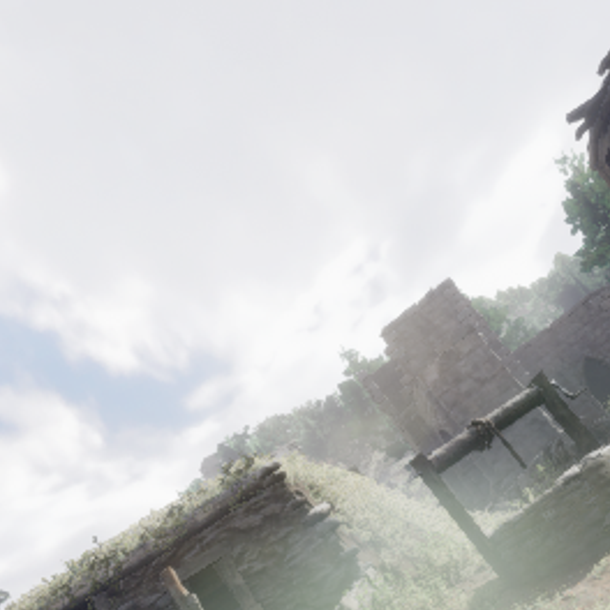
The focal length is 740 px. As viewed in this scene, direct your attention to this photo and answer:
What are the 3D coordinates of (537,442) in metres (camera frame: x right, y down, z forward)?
(8.32, 4.97, 25.38)

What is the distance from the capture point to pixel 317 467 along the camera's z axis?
13.2m

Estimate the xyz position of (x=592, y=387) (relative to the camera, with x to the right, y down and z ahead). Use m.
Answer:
(14.83, 4.33, 36.89)

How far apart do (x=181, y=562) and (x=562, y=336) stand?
28.0 meters

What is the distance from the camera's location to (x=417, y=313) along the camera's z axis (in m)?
35.4

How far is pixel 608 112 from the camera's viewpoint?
21057mm

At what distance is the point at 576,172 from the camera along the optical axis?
40.6 m

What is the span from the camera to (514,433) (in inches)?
1008

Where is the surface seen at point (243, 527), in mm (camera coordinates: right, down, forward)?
(-914, 3370, 10720)

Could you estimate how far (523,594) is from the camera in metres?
6.87

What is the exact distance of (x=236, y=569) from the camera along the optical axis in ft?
34.5

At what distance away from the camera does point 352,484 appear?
12.8 m

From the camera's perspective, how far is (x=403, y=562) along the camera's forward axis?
10.5 metres
